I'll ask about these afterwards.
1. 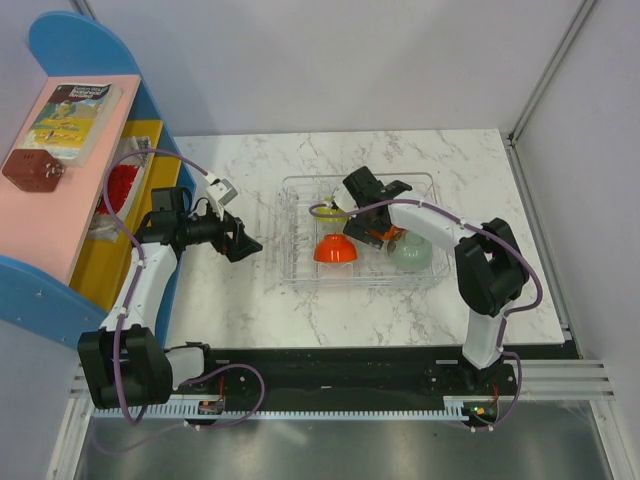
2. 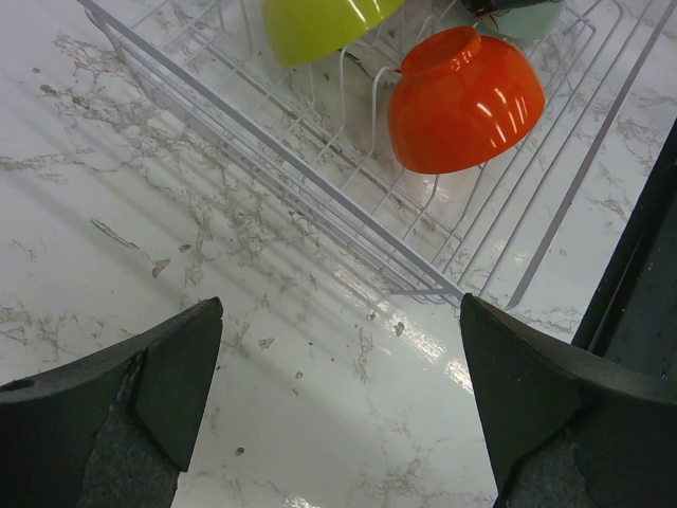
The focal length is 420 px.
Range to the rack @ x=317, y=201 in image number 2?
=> Approx. 33cm.
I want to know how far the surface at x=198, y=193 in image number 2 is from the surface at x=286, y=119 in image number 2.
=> Approx. 10cm.
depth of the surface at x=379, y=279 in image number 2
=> Approx. 33cm.
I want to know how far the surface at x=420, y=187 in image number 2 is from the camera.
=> Approx. 36cm.
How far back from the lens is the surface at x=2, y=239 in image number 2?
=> Approx. 27cm.
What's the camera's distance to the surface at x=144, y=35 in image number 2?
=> Approx. 33cm.
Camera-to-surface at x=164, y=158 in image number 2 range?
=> Approx. 31cm.
